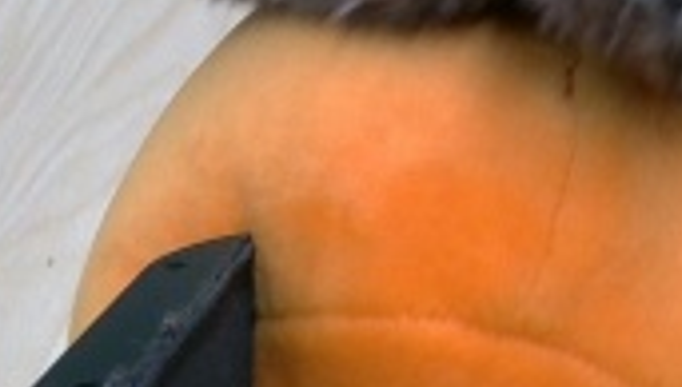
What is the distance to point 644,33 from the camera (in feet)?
0.274

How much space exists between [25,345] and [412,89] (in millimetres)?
147

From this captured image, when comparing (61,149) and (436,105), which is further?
(61,149)

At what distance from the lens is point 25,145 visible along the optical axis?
0.844 feet

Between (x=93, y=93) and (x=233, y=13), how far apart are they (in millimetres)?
49

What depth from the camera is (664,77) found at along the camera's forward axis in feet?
0.286

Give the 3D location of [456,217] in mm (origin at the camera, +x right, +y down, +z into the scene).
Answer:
(11, 2, 81)

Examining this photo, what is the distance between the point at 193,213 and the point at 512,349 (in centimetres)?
3.8

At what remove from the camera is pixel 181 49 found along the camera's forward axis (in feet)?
0.896

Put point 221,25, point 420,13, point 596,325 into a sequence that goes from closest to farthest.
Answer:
1. point 596,325
2. point 420,13
3. point 221,25

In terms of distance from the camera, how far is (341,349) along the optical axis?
8.3 centimetres

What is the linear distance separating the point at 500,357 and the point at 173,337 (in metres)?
0.029

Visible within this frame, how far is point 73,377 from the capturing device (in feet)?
0.224

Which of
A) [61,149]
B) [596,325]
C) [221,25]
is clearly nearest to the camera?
[596,325]

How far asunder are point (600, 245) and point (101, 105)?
205 mm

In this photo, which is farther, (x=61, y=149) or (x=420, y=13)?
(x=61, y=149)

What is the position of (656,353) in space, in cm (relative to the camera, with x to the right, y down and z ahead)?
(2.9, 1.5, 7.7)

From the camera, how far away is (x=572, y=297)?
3.07 inches

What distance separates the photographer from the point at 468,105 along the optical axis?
95 millimetres

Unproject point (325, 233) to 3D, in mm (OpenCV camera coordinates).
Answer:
(-1, 4, 85)

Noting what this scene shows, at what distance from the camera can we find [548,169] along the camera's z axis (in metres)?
0.087

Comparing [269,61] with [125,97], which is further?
[125,97]

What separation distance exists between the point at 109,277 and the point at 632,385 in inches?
2.32
